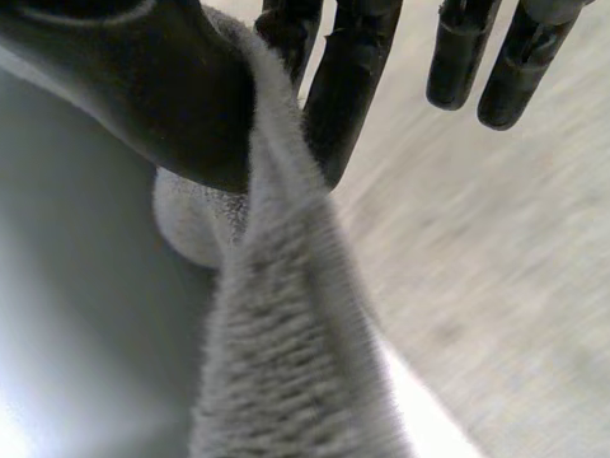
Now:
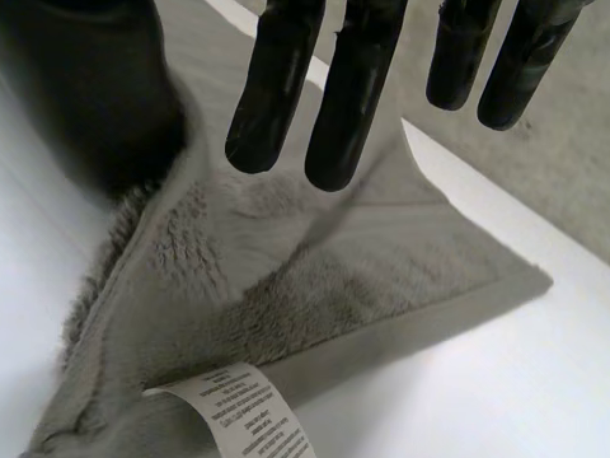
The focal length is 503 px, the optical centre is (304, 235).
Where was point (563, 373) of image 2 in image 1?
out of view
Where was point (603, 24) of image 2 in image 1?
[534, 252]
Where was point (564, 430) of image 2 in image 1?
out of view
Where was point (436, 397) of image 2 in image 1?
out of view
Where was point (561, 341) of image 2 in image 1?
out of view
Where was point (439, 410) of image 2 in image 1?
out of view
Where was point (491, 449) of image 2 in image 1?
out of view
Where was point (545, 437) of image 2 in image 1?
out of view
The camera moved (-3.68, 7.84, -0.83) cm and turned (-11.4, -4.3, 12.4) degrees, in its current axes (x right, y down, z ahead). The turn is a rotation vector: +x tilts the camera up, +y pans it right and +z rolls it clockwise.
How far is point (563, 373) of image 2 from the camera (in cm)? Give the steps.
Match in image 1: out of view, so can't triangulate
Estimated depth ~ 41.0 cm
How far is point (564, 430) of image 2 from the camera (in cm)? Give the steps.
Match in image 1: out of view, so can't triangulate
Estimated depth ~ 36.6 cm
